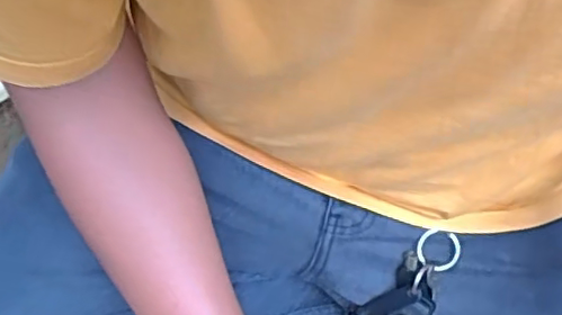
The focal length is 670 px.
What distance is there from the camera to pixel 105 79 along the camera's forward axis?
40.4 cm

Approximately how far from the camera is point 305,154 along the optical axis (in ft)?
1.496

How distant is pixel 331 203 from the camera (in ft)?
1.630

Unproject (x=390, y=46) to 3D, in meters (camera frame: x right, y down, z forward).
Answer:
(0.049, -0.049, 0.295)

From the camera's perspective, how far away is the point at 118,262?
0.410m

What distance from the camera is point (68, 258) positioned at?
492 mm

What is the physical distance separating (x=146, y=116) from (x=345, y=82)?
0.146 m

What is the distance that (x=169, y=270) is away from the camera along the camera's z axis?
1.360 feet

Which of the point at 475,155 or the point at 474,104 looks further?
the point at 475,155

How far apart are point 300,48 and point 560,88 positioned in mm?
123

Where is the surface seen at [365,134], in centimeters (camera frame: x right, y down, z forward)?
(5.1, -1.4, 39.7)

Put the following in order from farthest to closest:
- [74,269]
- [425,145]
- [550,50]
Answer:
[74,269] > [425,145] > [550,50]

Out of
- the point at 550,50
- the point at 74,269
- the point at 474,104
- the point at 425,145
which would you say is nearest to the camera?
the point at 550,50

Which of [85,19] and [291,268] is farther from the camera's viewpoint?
[291,268]

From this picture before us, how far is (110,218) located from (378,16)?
0.214 metres

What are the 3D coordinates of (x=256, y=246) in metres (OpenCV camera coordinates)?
(-0.019, 0.070, 0.527)

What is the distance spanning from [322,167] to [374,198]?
0.191 feet

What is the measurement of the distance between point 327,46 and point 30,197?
0.297m

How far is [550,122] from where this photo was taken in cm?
34.7

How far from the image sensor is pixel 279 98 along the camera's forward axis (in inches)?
14.48

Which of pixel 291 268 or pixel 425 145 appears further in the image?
pixel 291 268

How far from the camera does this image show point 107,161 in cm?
40.2

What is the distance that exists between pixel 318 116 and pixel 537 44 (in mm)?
142
